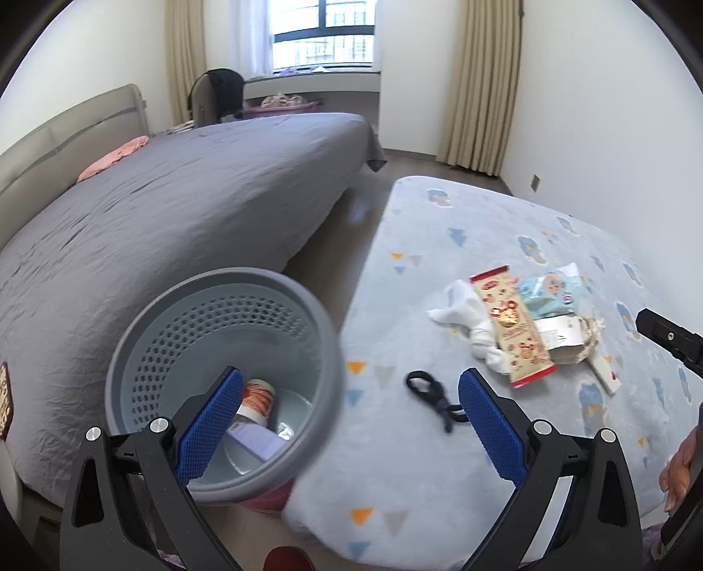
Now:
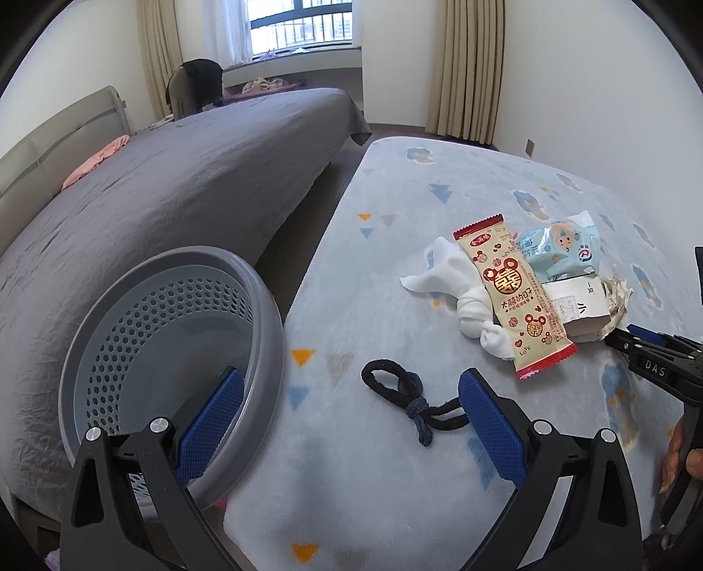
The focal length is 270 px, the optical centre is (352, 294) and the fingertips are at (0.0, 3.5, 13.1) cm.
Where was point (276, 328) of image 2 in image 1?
[334, 343]
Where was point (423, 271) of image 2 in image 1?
[445, 306]
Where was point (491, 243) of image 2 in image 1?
[498, 288]
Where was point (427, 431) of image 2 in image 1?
[449, 422]
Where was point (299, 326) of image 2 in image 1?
[352, 343]
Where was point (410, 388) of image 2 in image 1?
[437, 392]
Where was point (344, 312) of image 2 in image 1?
[386, 334]
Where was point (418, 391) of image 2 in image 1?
[442, 393]
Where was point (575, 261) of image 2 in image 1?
[560, 304]
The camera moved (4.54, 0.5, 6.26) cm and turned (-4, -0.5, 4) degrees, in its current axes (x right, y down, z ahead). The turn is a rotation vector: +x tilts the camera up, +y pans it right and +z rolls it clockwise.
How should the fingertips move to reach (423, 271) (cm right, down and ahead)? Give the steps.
Same point in image 1: (445, 306)
Lens distortion: too large to triangulate
Estimated depth ≈ 23.6 cm
Right of the camera ≈ 6.4 cm
Down from the camera ≈ -2.0 cm
Offset = (right, down, depth) − fingertips = (6.4, -2.0, 23.6) − (0.0, 3.5, 13.1) = (6.4, -5.5, 10.5) cm
Between the fingers? no
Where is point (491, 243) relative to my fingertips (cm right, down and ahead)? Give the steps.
Same point in image 1: (498, 288)
Lens distortion: too large to triangulate
Estimated depth ≈ 19.3 cm
Right of the camera ≈ 11.1 cm
Down from the camera ≈ -4.1 cm
Offset = (right, down, depth) − fingertips = (11.1, -4.1, 19.3) − (0.0, 3.5, 13.1) = (11.1, -7.6, 6.2) cm
Between the fingers? no
